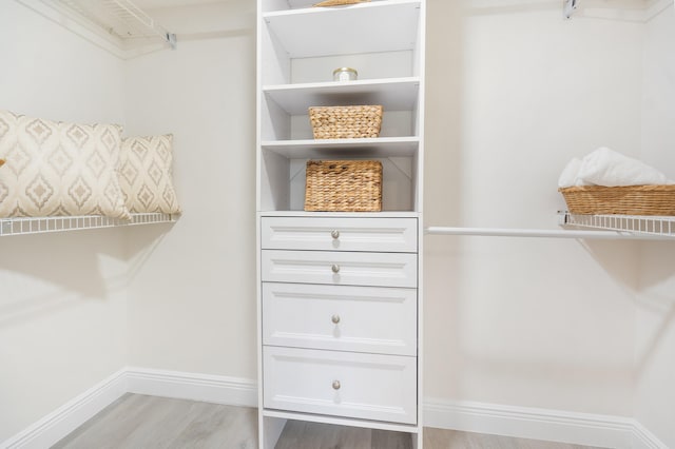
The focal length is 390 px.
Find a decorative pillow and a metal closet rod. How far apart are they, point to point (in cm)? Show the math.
Decorative pillow: pixel (148, 174), depth ~ 186.2 cm
Metal closet rod: pixel (534, 234), depth ~ 144.3 cm
Offset in the image plane ~ 165.3 cm
Depth offset = 186.2 - 144.3 = 41.9 cm
Total distance = sqrt(offset in the image plane**2 + depth offset**2) = sqrt(165.3**2 + 41.9**2) = 170.5 cm
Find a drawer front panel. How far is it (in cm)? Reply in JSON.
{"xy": [340, 317], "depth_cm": 153.6}
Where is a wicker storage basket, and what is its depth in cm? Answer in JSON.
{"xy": [343, 186], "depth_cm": 158.2}
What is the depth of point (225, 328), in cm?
202.8
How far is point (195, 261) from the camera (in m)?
2.04
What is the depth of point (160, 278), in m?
2.08
